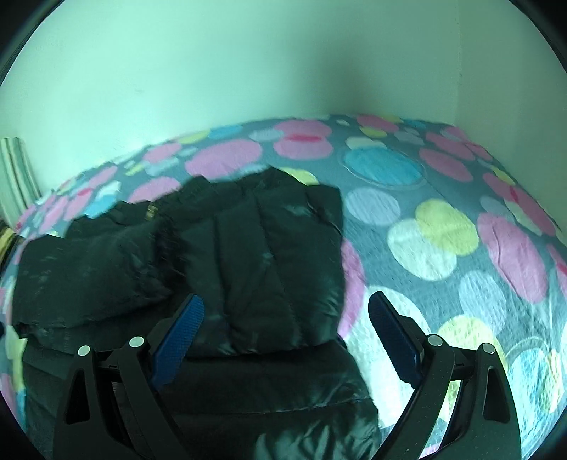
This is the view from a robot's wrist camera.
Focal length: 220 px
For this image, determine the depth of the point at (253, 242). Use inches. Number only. 7.2
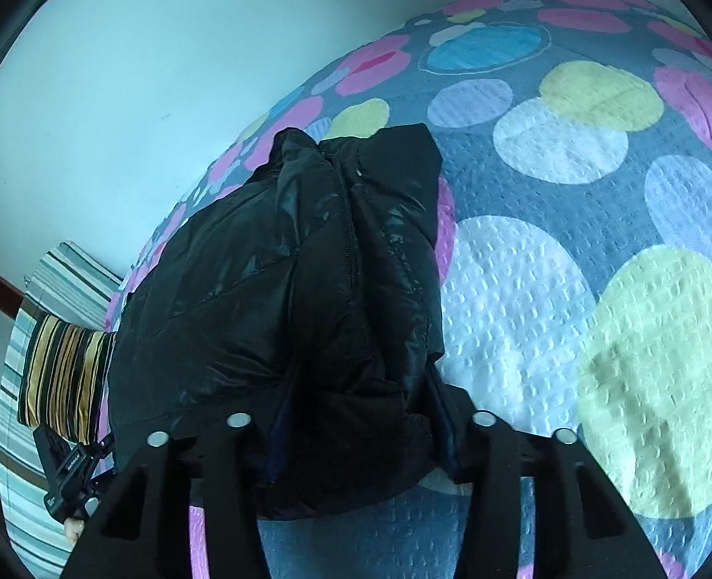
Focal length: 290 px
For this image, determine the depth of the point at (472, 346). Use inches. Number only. 4.2
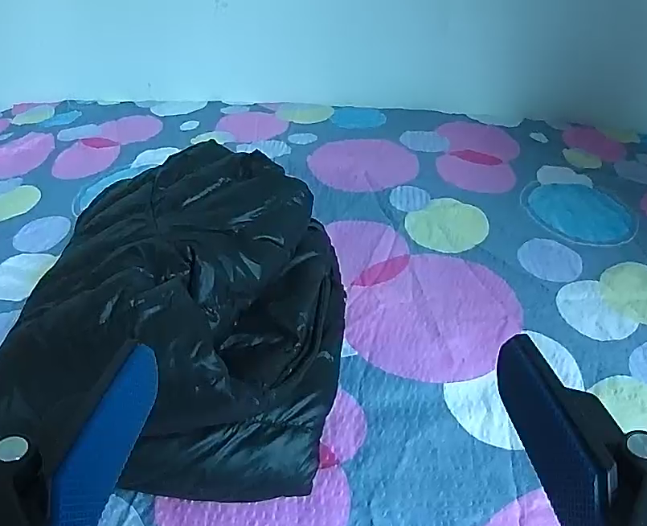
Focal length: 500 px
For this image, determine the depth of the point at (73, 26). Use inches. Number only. 32.7
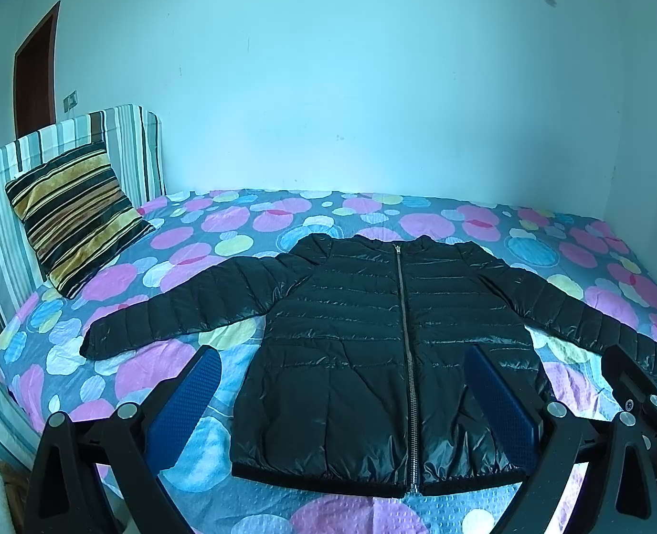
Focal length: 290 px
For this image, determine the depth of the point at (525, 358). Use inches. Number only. 13.0
